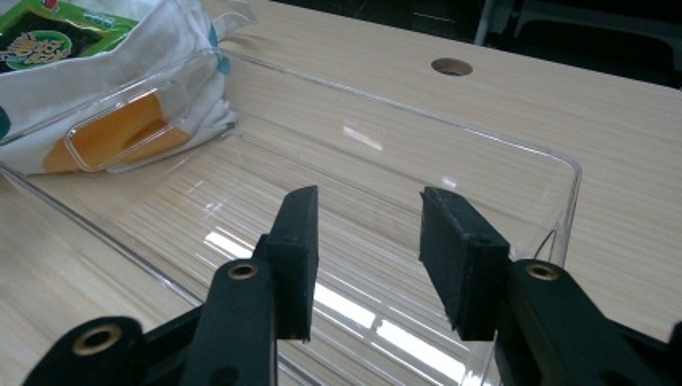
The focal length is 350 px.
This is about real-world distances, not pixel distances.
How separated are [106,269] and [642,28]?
144.5cm

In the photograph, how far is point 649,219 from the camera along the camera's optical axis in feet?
0.813

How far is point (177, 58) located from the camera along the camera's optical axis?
249 mm

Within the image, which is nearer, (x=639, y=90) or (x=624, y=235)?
(x=624, y=235)

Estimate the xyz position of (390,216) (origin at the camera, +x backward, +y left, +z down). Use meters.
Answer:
(-0.248, -0.035, 0.017)

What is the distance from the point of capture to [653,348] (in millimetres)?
60

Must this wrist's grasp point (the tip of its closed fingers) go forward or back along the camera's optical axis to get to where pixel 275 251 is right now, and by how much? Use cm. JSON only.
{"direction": "back", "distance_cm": 3.8}

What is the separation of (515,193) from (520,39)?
0.925m

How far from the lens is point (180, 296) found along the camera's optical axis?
0.666 ft

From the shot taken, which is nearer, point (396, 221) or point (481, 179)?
point (396, 221)

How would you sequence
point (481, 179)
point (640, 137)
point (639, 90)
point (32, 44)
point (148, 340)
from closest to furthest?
point (148, 340) → point (481, 179) → point (32, 44) → point (640, 137) → point (639, 90)

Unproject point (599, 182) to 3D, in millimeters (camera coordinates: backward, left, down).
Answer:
(-276, -206, -8)

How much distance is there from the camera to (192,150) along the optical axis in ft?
0.978

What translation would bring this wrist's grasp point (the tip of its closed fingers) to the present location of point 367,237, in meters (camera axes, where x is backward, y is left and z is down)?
(-0.122, -0.009, 0.023)

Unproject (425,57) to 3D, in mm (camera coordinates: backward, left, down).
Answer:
(-439, -107, -171)

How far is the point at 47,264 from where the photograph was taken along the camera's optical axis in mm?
216

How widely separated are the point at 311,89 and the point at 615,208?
290mm

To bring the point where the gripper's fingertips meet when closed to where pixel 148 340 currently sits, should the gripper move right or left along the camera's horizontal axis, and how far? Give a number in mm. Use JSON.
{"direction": "left", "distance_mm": 43}

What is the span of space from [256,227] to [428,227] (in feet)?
0.538

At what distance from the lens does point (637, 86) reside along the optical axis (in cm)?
39.0

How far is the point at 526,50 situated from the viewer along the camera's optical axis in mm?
944

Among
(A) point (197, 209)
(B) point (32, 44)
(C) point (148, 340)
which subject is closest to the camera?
(C) point (148, 340)

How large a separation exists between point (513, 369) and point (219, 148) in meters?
0.280

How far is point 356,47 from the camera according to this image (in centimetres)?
45.5

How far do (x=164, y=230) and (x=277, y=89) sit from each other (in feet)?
0.660

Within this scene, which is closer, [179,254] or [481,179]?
[179,254]

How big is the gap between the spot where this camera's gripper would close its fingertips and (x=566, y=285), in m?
0.059
